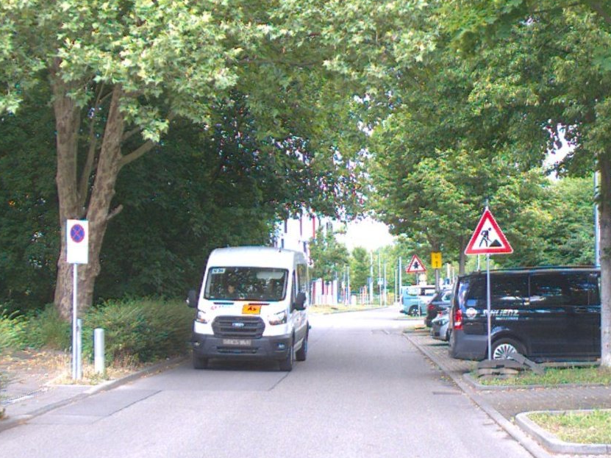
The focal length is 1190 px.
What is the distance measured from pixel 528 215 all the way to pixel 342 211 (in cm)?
1102

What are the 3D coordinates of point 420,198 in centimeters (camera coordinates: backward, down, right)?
(-4947, -121, 478)

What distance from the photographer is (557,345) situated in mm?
21992

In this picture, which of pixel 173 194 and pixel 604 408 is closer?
pixel 604 408

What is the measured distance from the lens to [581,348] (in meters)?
22.0

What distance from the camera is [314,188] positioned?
3600 cm

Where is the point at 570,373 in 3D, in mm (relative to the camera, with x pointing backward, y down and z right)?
(-19593, 2299, 4442)

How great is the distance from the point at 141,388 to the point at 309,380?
3.22 metres

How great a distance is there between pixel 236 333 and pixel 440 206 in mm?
22852

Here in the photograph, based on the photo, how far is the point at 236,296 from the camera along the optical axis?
24.4m

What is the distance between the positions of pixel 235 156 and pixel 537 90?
1901 cm

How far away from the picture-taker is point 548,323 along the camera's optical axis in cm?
2206

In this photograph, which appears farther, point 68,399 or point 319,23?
point 319,23

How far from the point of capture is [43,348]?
25411mm

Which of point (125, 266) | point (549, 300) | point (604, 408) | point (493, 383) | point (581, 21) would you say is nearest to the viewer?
point (604, 408)

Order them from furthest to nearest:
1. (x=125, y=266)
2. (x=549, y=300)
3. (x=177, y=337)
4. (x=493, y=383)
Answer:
1. (x=125, y=266)
2. (x=177, y=337)
3. (x=549, y=300)
4. (x=493, y=383)

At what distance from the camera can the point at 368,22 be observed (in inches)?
743

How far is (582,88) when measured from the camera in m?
16.6

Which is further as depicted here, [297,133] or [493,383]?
[297,133]

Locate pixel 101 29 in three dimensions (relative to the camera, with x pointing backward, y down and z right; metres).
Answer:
(-19.07, -2.97, -3.18)

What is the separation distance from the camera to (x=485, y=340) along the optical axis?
2213 cm

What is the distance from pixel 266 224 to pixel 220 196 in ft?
14.6

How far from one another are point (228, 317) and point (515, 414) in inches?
403
